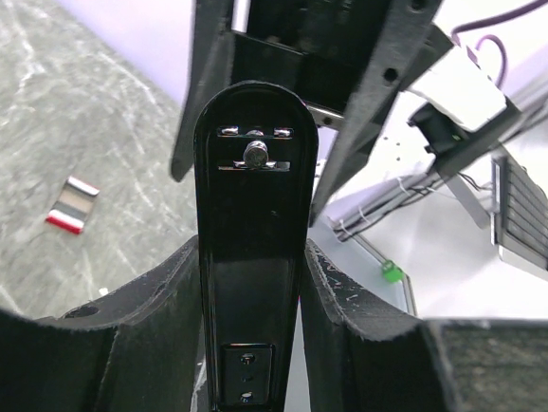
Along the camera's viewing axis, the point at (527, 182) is 26.7 inches out.
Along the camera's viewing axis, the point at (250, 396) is 6.3 inches out.
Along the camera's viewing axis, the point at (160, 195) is 21.6 inches out.
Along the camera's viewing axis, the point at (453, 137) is 19.5 inches out.
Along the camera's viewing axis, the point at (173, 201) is 22.0 inches out.
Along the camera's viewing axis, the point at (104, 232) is 17.6 inches out.
